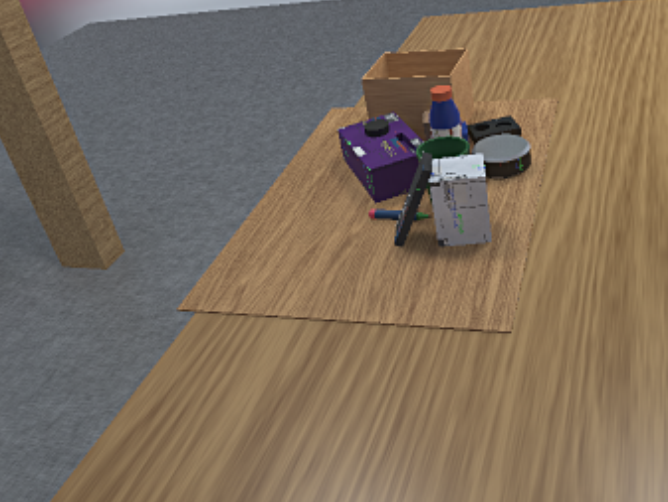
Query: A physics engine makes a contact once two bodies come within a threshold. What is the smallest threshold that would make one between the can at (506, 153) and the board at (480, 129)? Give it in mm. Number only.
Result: 41
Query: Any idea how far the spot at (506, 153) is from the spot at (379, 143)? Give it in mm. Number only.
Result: 191
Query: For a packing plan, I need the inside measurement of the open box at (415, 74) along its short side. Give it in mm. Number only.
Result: 114
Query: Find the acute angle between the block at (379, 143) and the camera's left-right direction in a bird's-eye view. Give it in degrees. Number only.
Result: 74
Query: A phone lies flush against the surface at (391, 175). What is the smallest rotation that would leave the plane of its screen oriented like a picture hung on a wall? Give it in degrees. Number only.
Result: 1
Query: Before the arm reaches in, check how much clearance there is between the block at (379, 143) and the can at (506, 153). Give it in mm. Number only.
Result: 60
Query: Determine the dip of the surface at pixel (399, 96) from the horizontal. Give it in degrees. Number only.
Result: 90
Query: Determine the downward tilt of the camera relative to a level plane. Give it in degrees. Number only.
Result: 33
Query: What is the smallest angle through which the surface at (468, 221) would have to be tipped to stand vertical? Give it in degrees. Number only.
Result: 0
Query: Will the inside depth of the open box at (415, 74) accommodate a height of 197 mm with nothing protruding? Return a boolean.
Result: False
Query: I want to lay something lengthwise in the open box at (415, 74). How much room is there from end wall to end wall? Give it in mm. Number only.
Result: 148
